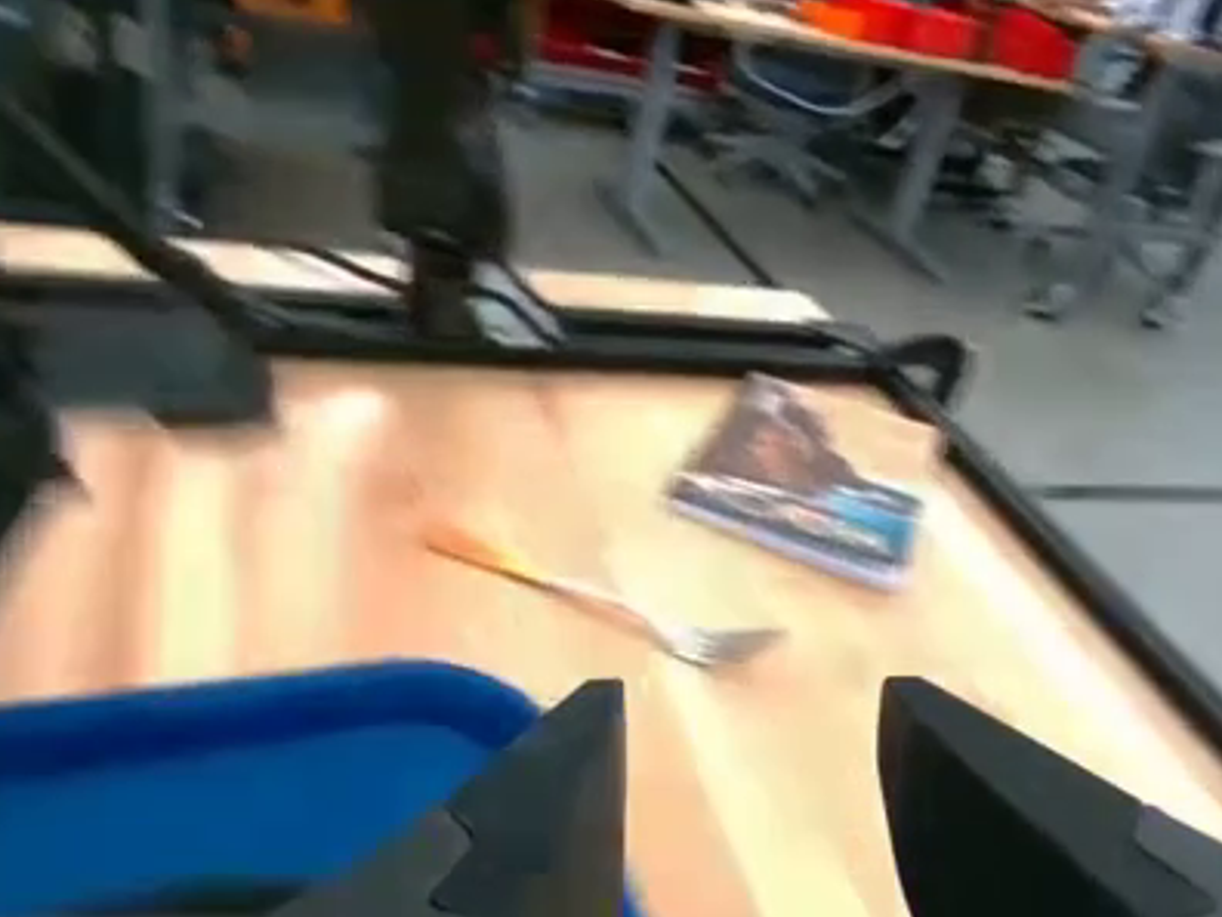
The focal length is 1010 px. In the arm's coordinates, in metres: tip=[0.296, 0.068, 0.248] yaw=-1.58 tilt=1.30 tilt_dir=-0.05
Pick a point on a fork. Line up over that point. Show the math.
Fork: at (698, 646)
Going straight down, the gripper lands: below the picture
Error right in the picture ≈ 0.054 m
Error up in the picture ≈ 0.312 m
Picture right, in the arm's axes = (cos(yaw), sin(yaw)) = (cos(-1.58), sin(-1.58)) = (-0.009, -1.000)
Picture up, in the arm's axes = (-sin(yaw), cos(yaw)) = (1.000, -0.009)
Move = error right × picture right + error up × picture up = 0.054 × (-0.009, -1.000) + 0.312 × (1.000, -0.009) = (0.312, -0.057) m
New position = tip + move = (0.296, 0.068) + (0.312, -0.057) = (0.608, 0.011) m
Distance to move = √(0.312² + (-0.057)²) = 0.317 m
Lined up already (within 0.02 m)? 0.317 ≥ 0.02, so no
